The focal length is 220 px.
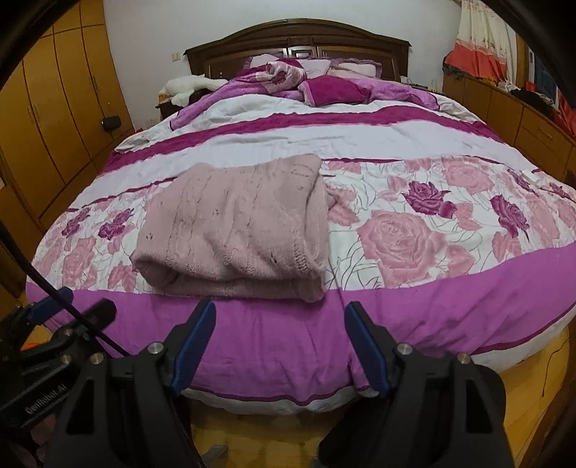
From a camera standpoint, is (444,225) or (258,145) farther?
(258,145)

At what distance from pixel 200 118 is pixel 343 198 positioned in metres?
0.703

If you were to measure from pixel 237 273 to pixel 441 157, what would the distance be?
0.457 meters

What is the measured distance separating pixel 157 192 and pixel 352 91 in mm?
766

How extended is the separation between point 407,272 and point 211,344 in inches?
8.99

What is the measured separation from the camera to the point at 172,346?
0.245ft

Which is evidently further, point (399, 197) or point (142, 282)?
point (399, 197)

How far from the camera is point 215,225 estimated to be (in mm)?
231

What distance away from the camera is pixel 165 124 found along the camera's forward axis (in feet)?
2.535

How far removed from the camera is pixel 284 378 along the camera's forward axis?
0.649ft

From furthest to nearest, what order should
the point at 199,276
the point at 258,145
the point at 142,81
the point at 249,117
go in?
the point at 142,81
the point at 249,117
the point at 258,145
the point at 199,276

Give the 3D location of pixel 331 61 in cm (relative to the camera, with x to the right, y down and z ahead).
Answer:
(43.6, -152.1, 131.0)

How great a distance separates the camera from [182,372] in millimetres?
68

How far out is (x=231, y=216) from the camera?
0.237 metres

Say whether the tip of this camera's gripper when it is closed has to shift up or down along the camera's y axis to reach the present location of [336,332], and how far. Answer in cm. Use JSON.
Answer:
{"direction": "down", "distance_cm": 5.1}

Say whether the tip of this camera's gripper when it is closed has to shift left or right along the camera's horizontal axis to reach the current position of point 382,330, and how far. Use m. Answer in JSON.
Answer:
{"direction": "right", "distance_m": 0.044}

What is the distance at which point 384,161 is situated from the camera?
37.1 cm

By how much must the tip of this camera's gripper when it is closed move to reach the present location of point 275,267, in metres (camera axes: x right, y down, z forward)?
(-0.003, -0.017, 0.063)

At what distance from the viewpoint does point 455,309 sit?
0.178 meters

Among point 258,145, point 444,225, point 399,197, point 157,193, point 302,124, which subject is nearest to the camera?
point 444,225

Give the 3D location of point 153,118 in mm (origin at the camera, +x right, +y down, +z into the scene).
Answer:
(-1410, -1431, 1891)

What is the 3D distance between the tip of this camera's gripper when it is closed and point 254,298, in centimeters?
10.8

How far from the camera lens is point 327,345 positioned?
0.200 meters

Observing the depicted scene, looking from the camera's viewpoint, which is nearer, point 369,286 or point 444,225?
point 369,286

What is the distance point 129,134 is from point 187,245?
102.92 inches

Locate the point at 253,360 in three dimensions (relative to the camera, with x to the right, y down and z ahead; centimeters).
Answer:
(-2.5, 11.8, 20.3)

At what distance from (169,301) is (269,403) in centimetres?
17.1
